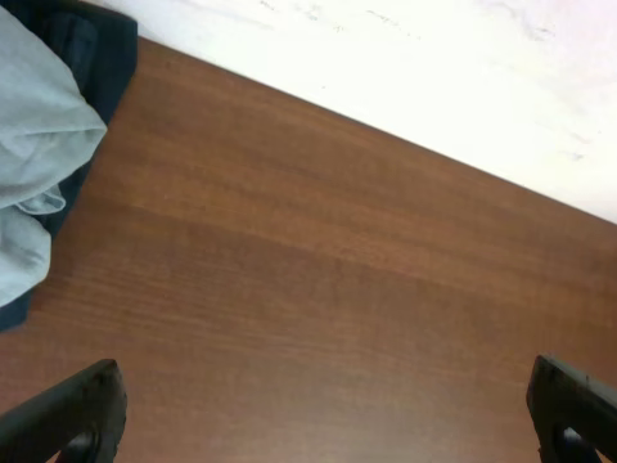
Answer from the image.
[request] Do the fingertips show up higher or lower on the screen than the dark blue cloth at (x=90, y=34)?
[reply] lower
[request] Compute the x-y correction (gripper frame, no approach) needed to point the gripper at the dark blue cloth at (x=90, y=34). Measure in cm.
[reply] left by 18.1 centimetres, then up by 6.9 centimetres
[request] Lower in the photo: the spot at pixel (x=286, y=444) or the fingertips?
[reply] the spot at pixel (x=286, y=444)
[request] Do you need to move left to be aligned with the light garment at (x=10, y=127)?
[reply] yes
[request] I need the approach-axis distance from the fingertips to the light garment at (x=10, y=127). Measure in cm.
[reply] 18.8 centimetres
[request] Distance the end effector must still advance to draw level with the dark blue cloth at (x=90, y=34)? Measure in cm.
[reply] 27.4 centimetres
